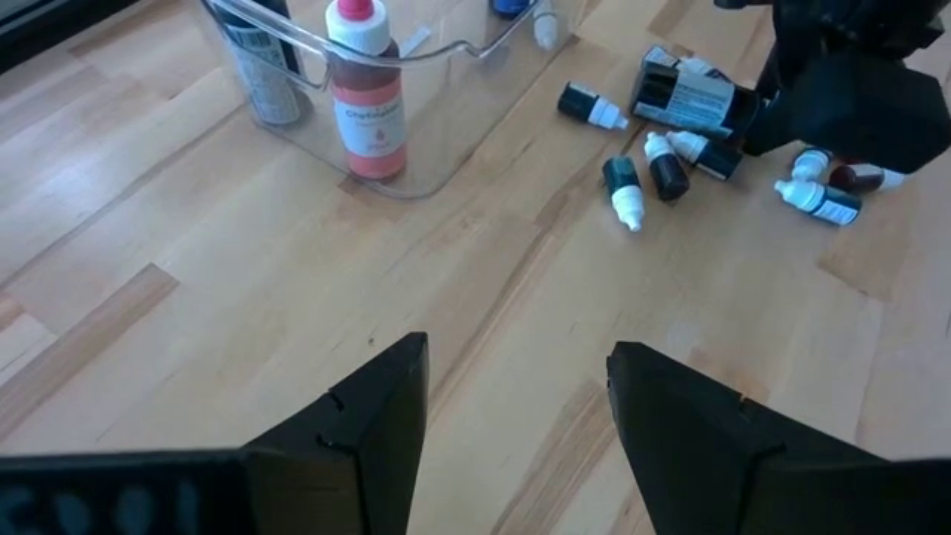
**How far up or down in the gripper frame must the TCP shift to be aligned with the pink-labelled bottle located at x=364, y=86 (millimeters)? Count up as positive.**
+60

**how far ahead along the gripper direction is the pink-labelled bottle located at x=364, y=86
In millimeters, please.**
144

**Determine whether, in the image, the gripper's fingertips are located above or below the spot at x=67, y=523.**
above

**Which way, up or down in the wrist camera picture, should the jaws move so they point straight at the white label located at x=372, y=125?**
up

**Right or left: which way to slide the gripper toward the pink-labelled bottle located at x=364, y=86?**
left

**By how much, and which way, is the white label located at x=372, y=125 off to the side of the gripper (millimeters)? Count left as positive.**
+66

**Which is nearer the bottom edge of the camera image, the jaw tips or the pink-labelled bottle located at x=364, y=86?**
the jaw tips

